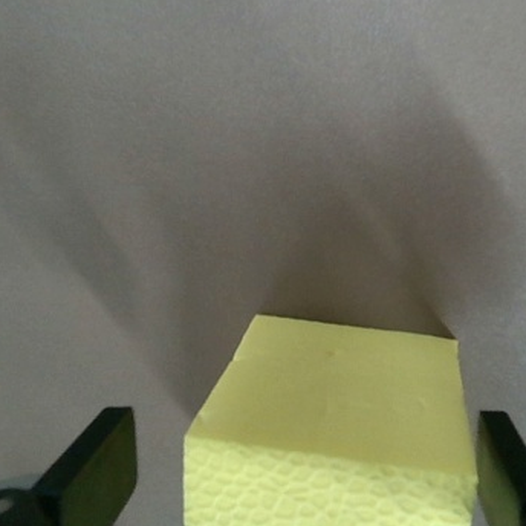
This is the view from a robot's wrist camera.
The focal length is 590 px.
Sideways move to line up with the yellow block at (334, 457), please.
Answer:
Right: 0.9 centimeters
